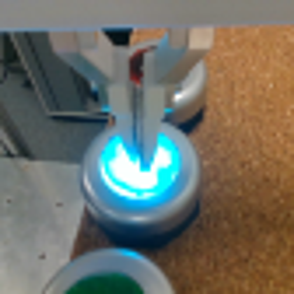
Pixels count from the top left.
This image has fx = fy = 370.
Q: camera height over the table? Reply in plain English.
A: It's 0.207m up.
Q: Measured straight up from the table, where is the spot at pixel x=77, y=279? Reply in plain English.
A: It's 0.037m up.
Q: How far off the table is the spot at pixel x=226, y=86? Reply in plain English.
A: Its height is 0.000m.
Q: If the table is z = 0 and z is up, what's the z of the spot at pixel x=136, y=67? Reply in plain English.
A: Its height is 0.041m.
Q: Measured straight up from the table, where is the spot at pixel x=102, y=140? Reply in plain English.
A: It's 0.043m up.
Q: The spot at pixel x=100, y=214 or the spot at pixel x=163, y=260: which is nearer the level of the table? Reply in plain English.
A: It's the spot at pixel x=163, y=260.
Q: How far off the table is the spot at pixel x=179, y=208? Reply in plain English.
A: It's 0.034m up.
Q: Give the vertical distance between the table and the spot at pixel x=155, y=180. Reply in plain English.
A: It's 0.043m up.
